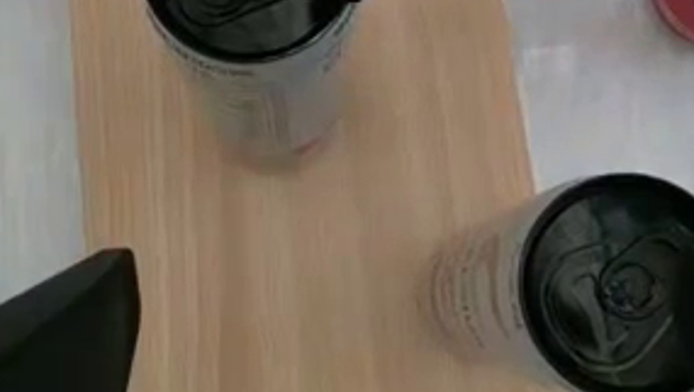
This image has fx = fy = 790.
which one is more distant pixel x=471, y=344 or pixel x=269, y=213 My answer is pixel x=269, y=213.
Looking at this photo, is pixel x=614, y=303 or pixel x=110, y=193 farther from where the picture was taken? It's pixel x=110, y=193.
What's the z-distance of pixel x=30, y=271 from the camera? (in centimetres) It's 37.8 cm away.
